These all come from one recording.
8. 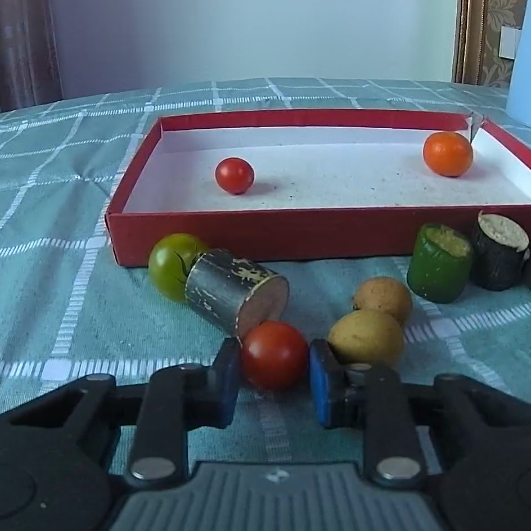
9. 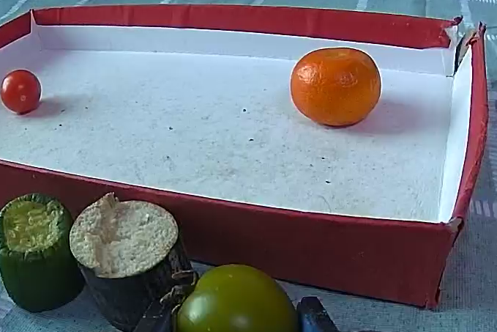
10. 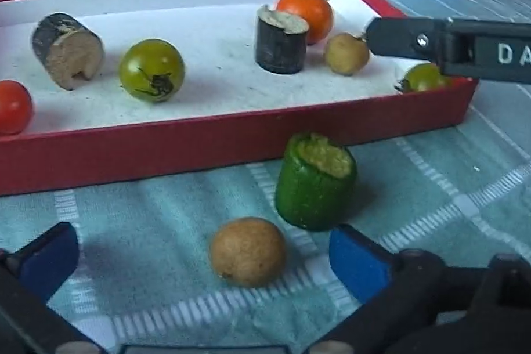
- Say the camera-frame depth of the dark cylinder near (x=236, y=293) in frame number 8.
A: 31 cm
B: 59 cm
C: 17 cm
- C: 17 cm
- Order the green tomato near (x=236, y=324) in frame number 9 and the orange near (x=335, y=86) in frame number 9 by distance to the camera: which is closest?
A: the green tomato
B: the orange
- A: the green tomato
